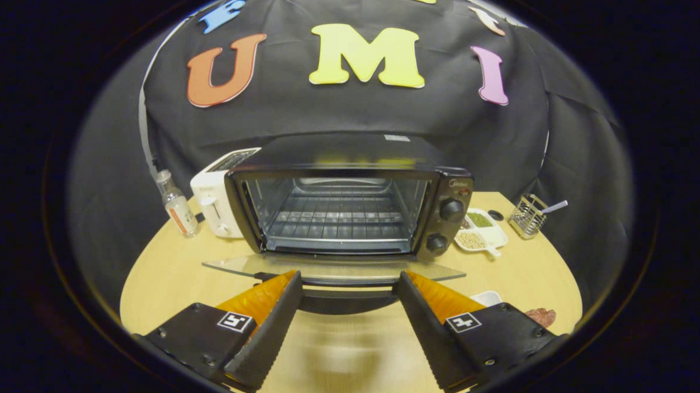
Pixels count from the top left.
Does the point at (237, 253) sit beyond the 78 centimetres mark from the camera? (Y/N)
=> N
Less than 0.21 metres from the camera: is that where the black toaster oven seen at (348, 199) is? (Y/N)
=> N
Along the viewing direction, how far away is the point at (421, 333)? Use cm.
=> Depth: 7.6 centimetres.
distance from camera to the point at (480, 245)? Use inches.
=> Estimated at 13.0 inches.
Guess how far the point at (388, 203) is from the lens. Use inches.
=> It's 16.6 inches away.
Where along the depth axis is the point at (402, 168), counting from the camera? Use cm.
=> 22.2 centimetres.
